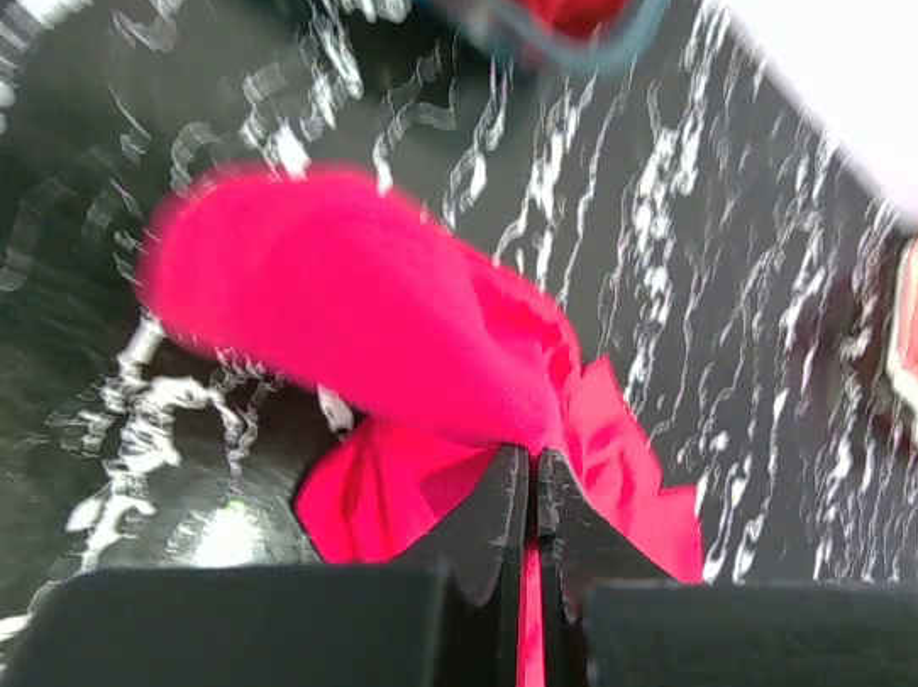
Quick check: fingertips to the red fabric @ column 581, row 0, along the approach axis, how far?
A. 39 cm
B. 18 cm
A
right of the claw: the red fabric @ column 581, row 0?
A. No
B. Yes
B
